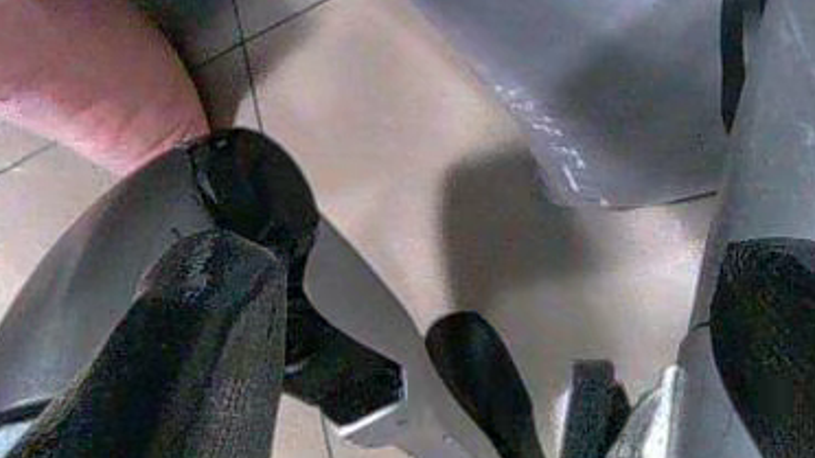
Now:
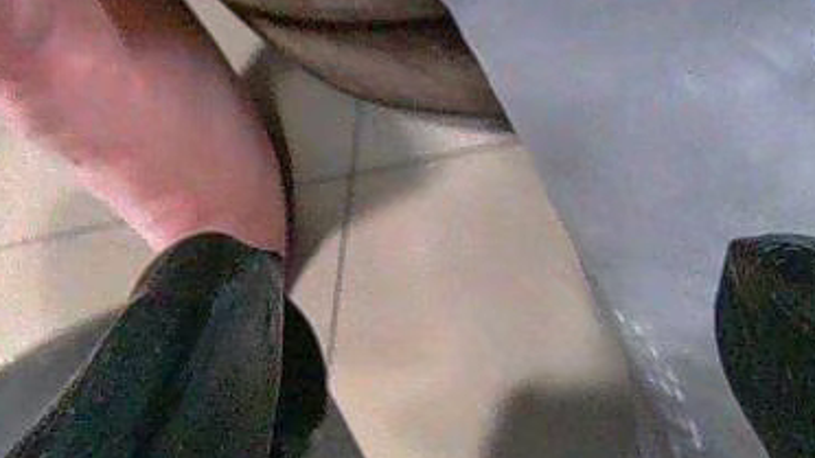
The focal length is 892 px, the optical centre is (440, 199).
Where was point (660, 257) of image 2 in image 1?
[520, 42]
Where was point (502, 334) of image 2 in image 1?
[415, 136]
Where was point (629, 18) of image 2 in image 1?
out of view
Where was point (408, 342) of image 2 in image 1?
[340, 167]
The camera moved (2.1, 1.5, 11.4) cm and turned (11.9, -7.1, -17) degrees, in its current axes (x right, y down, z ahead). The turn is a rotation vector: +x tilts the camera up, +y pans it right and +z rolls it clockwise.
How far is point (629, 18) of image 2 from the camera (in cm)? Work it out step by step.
Match in image 1: out of view, so can't triangulate
Depth by eye ~ 30.5 cm
